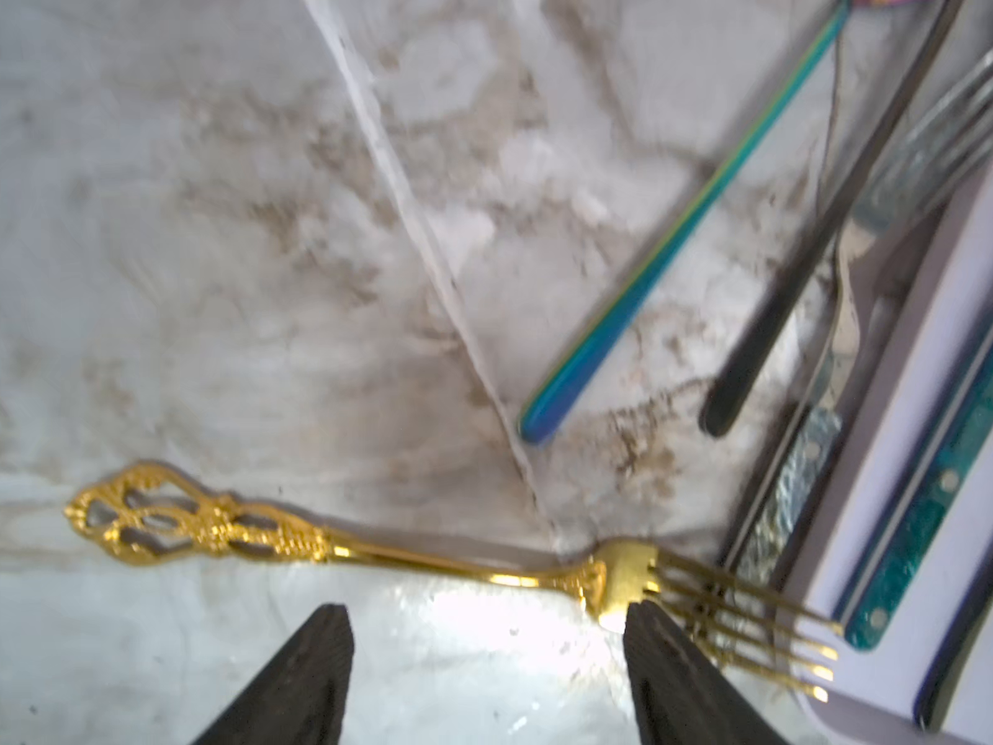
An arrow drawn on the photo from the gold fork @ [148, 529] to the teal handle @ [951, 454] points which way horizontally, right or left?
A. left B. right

B

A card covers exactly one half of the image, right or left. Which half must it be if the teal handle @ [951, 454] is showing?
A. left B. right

A

